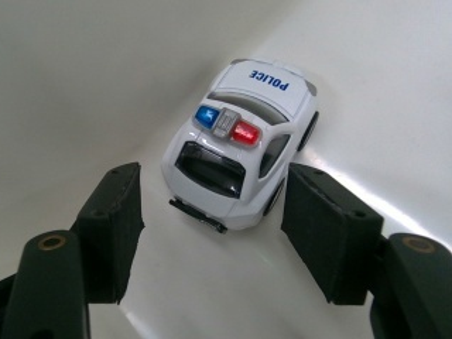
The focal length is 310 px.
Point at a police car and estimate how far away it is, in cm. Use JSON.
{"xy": [242, 146], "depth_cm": 9.3}
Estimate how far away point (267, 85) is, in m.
0.104
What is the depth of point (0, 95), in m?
0.078
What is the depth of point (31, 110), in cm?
8.7
